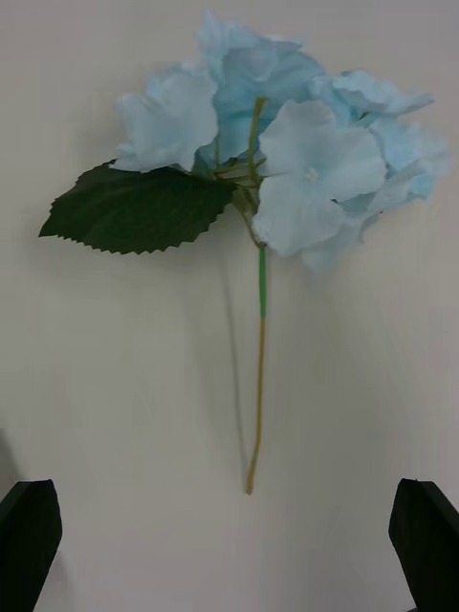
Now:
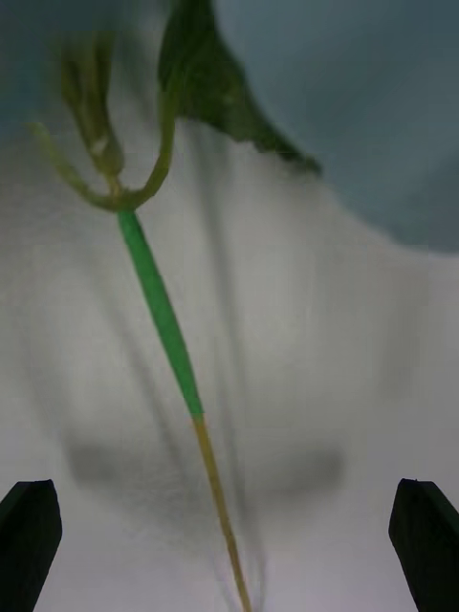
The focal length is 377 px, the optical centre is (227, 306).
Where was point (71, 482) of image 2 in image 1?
[187, 363]
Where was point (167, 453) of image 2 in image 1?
[232, 353]
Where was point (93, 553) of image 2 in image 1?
[184, 408]
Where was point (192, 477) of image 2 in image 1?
[239, 367]
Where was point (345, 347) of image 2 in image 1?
[308, 310]
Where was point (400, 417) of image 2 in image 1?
[327, 346]
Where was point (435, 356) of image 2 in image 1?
[341, 319]
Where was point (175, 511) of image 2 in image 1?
[228, 386]
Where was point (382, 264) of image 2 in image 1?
[323, 278]
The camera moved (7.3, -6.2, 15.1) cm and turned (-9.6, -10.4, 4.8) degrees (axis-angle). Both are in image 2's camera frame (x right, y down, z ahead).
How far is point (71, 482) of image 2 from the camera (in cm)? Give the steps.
In image 1: (187, 363)
Lens distortion: small
With the camera's turn undone = (187, 363) rotated by (9.6, 10.4, -4.8) degrees = (258, 299)
Disparity in x = 258 − 71 = 187 px
Pixels from centre = 258 − 227 = 31 px
Depth = (focal length × move right − pixels from centre × move ahead) / disparity = (377 × 7.3 − 31 × 15.1) / 187 = (2752.1 − 468.1) / 187 = 2284 / 187 = 12.2 cm
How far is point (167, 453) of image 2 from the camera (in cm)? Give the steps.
In image 1: (232, 353)
Lens distortion: small
With the camera's turn undone = (232, 353) rotated by (9.6, 10.4, -4.8) degrees = (303, 286)
Disparity in y = 286 − 453 = -167 px
Pixels from centre = 286 − 306 = -20 px
Depth = (focal length × move down − pixels from centre × move ahead) / disparity = (377 × (-6.2) − (-20) × 15.1) / (-167) = (-2337.4 − (-302)) / (-167) = -2035.4 / (-167) = 12.2 cm
